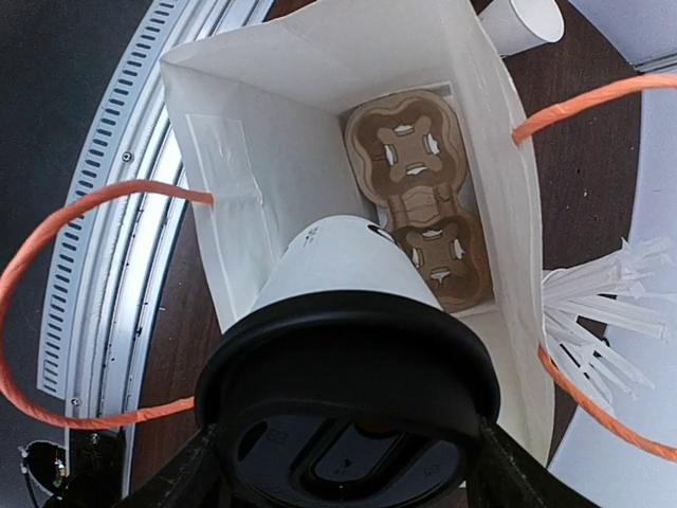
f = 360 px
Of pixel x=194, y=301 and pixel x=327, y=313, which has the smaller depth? Pixel x=327, y=313
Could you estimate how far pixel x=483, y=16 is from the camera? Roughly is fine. Around 352 mm
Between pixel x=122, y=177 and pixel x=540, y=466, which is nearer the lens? Pixel x=540, y=466
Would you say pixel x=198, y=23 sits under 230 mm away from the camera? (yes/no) No
